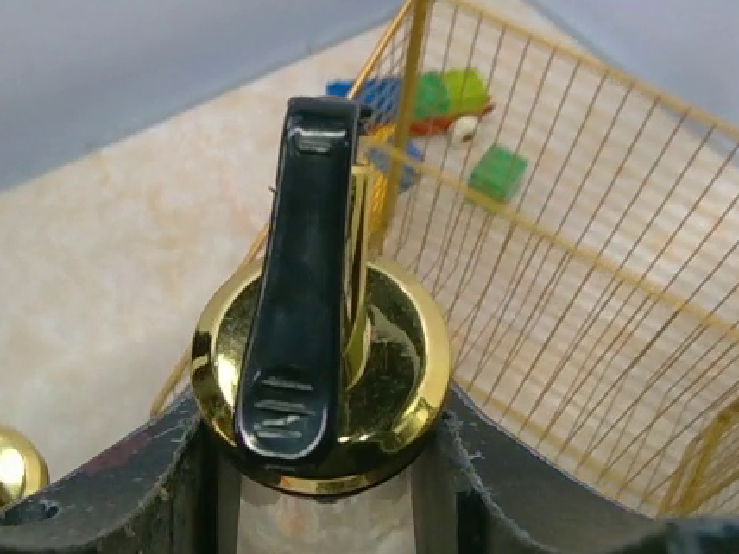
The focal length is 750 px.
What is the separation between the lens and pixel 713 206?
0.62 m

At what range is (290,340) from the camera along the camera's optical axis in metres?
0.09

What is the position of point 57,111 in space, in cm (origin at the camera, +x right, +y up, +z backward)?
(-26.1, 13.9, -61.5)

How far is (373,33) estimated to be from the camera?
0.70m

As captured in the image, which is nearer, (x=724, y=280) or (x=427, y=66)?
(x=724, y=280)

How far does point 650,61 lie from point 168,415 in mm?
697

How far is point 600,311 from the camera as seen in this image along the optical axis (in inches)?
21.75

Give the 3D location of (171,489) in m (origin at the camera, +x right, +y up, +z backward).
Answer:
(-0.022, -0.024, -0.083)

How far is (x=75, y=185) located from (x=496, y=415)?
0.36 m

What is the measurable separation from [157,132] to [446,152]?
0.786 feet

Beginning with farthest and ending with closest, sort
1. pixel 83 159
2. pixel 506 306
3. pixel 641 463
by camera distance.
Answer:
pixel 83 159
pixel 506 306
pixel 641 463

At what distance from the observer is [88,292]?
1.731ft

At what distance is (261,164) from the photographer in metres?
0.60

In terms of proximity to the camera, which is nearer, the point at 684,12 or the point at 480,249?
the point at 480,249

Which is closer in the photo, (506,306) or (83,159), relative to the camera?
(506,306)

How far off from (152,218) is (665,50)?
0.48 meters

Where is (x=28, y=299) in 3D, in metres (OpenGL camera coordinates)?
(-0.242, -0.016, -0.522)

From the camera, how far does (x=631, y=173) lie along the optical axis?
2.066 feet

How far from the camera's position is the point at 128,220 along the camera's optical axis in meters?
0.56

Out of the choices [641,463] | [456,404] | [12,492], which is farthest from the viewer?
[641,463]

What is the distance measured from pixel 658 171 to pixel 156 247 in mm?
416

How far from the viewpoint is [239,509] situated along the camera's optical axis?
4.84 inches
